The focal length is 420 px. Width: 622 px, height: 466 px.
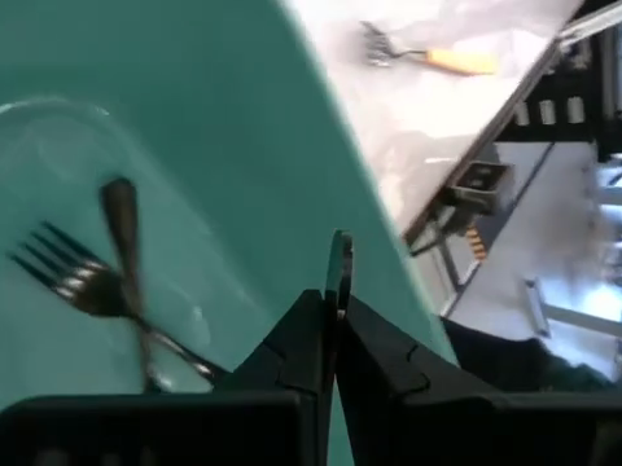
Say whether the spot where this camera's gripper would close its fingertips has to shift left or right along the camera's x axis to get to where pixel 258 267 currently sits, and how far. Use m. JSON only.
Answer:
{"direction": "left", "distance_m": 0.037}

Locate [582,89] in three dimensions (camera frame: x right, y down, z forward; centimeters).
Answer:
(47.5, -25.1, 75.8)

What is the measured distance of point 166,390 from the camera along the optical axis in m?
0.25

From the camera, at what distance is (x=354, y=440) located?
83 millimetres

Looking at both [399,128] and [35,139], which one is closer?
[35,139]

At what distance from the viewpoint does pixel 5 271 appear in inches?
7.13

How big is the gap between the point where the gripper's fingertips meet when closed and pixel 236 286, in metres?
0.17

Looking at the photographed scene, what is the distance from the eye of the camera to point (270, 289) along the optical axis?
268mm

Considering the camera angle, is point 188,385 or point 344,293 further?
point 188,385

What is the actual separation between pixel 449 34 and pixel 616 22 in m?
0.39

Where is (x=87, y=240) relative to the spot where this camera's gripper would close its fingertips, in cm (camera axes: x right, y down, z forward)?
(-11.7, -1.7, 9.6)

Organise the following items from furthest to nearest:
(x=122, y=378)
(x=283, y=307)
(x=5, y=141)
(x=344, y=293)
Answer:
(x=283, y=307) > (x=122, y=378) > (x=5, y=141) > (x=344, y=293)

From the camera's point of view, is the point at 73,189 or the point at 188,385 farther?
the point at 188,385

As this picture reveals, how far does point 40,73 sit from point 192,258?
12.3 centimetres

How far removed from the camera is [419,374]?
0.211ft

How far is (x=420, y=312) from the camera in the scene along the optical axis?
0.697 ft

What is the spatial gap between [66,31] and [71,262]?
0.349 ft

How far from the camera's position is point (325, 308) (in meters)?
0.09

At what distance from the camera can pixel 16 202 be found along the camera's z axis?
0.592 ft

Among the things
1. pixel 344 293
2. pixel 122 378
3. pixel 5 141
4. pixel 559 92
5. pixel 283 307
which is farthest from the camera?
pixel 559 92

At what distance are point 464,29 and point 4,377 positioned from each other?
1.637ft

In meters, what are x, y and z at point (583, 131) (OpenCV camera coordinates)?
(0.505, -0.189, 0.802)

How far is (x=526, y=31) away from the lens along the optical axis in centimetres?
56.9

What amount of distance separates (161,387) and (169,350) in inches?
0.89

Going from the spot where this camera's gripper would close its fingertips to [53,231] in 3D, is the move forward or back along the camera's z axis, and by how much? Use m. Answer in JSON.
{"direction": "forward", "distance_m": 0.084}

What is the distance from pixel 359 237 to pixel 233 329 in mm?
130

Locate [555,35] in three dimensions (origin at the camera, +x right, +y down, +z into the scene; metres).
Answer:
(0.367, -0.298, 0.649)
